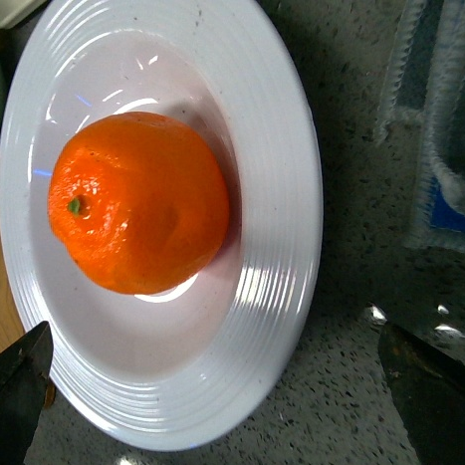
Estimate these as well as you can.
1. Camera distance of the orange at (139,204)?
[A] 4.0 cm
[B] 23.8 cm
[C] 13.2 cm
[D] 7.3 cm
[C]
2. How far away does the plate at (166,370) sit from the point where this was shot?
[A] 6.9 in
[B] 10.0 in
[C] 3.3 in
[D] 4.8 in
[A]
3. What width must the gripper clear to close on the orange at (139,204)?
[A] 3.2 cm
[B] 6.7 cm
[B]
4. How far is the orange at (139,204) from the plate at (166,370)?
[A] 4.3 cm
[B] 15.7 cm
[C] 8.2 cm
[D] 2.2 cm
[C]
